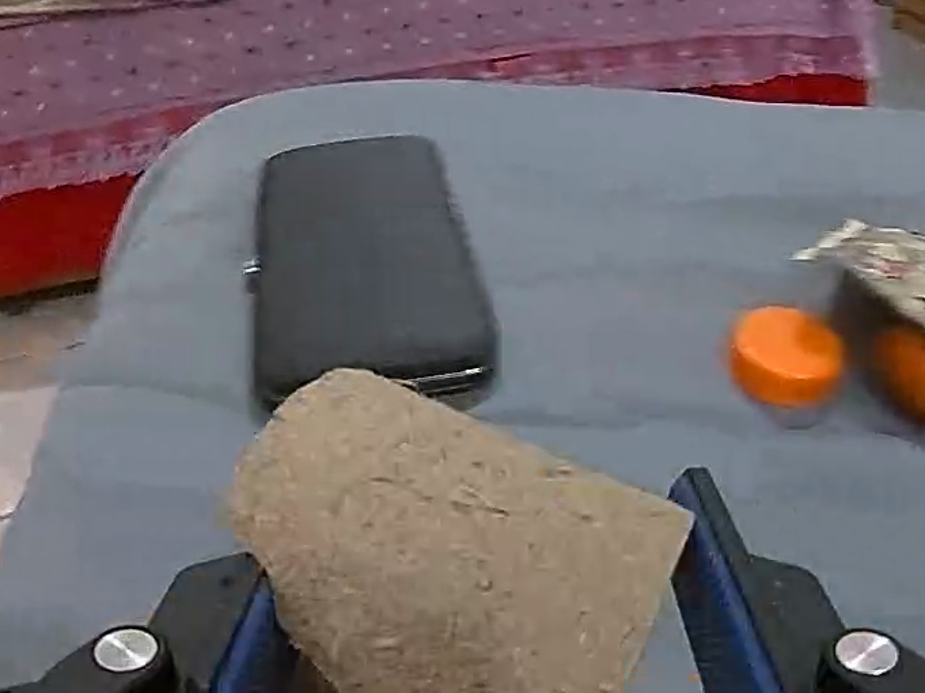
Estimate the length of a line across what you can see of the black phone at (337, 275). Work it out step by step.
True span: about 8.6 cm
Edge pixels: (247, 280), (480, 268)
Span in the image = sqrt((480 - 247)^2 + (280 - 268)^2) = 233 px
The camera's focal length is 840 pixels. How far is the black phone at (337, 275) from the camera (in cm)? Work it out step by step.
Distance = focal length * true span / span in the image = 840 * 8.6 / 233 = 31.0 cm
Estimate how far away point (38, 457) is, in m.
0.246
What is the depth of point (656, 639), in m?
0.196
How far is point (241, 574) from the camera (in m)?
0.092
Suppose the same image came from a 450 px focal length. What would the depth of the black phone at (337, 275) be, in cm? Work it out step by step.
Distance = focal length * true span / span in the image = 450 * 8.6 / 233 = 16.6 cm
